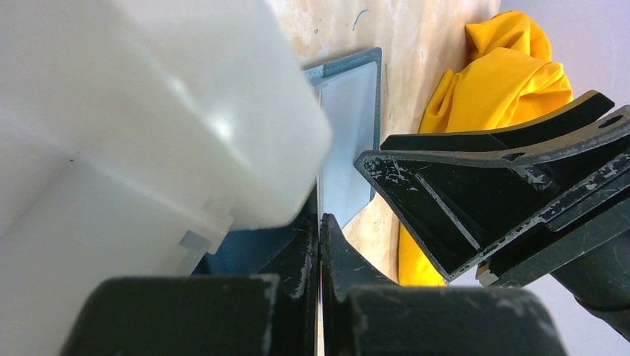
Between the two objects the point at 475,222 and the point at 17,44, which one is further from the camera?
the point at 475,222

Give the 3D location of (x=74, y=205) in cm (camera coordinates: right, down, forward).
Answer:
(-6.1, 0.7, 7.9)

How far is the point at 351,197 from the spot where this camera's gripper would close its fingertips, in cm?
5.3

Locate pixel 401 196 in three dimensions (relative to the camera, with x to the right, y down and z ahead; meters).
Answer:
(0.045, 0.010, 0.176)

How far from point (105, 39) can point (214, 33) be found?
0.033 metres

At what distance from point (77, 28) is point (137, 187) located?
4.0 centimetres

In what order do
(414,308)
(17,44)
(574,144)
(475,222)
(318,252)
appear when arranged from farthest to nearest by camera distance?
(475,222) > (574,144) > (318,252) > (17,44) > (414,308)

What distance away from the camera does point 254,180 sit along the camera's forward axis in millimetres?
118

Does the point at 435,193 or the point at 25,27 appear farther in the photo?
the point at 435,193

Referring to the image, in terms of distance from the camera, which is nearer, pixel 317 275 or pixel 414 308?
pixel 414 308

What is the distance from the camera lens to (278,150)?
5.04 inches

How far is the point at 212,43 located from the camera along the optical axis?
102mm

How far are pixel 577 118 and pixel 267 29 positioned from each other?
167 millimetres

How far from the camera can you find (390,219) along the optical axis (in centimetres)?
28.6

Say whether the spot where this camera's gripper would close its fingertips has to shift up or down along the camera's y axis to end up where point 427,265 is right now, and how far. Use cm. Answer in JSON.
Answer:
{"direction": "down", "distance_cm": 6.5}

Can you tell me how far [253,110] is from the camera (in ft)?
0.384

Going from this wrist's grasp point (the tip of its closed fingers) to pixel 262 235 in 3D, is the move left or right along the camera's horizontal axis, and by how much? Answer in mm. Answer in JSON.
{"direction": "left", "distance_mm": 23}

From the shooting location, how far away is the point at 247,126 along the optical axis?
11.4cm

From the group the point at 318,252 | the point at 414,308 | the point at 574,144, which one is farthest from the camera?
the point at 574,144

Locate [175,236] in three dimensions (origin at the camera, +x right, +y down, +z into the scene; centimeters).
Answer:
(-4.4, 1.8, 9.7)

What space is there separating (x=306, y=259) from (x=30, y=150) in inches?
2.82

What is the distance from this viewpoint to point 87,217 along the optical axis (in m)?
0.080

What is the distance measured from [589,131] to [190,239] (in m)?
0.153

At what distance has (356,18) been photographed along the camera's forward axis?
170 mm

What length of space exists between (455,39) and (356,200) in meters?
0.228

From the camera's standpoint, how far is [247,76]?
0.377 feet

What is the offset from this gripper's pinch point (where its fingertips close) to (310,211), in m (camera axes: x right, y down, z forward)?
(-0.005, -0.003, 0.005)
